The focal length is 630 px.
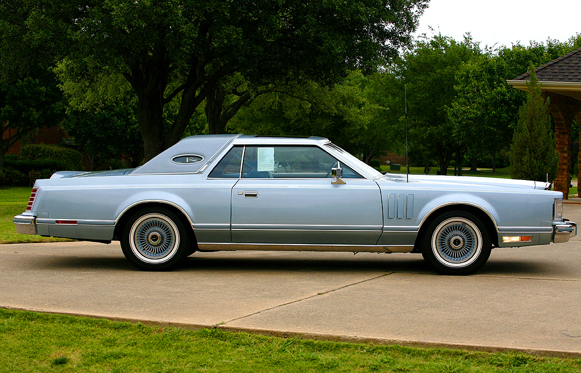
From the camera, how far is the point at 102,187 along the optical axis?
7570mm

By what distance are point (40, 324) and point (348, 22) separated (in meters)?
15.0

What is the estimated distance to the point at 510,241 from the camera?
7199 millimetres

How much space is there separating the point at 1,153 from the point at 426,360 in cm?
3600

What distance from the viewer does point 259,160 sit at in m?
7.59

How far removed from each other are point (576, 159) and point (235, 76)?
1590 inches

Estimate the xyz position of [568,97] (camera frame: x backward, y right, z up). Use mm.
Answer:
(-23438, 10347, 3291)

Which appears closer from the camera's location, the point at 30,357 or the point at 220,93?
the point at 30,357

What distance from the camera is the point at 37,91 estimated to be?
3484 centimetres

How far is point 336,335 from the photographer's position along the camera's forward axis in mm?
4508

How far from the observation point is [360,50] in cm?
1938

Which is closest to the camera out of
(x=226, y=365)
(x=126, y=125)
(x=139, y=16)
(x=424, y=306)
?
(x=226, y=365)

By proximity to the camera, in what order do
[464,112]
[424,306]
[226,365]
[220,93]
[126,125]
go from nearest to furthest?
1. [226,365]
2. [424,306]
3. [220,93]
4. [464,112]
5. [126,125]

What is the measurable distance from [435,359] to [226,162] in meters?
4.14

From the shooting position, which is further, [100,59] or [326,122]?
[326,122]

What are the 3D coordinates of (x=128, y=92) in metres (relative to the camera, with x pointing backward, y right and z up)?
(-28.77, -7.39, 4.30)

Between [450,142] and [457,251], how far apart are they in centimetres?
3960

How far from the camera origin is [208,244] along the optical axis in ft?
24.5

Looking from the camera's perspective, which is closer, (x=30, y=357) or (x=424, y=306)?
(x=30, y=357)

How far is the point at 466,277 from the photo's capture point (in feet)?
23.4

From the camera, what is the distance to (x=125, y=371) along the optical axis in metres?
3.94

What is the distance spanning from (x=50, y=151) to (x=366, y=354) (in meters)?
38.9

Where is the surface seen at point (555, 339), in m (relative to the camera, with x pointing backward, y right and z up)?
(-4.52, 1.90, -1.10)
